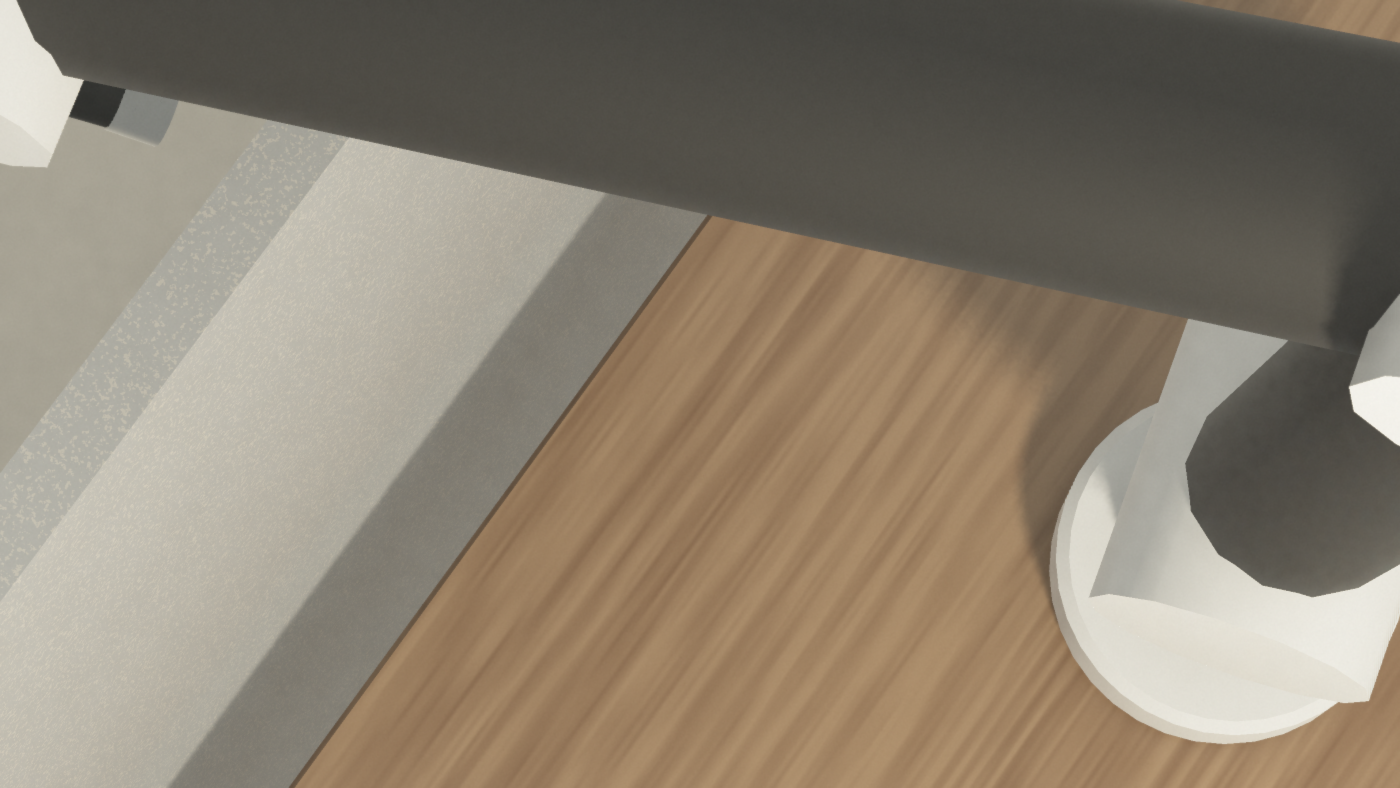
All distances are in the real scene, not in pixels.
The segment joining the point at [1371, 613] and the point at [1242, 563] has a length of 4.8 cm.
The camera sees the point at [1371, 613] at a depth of 114.2 cm.
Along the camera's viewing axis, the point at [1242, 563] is 112.1 cm out.
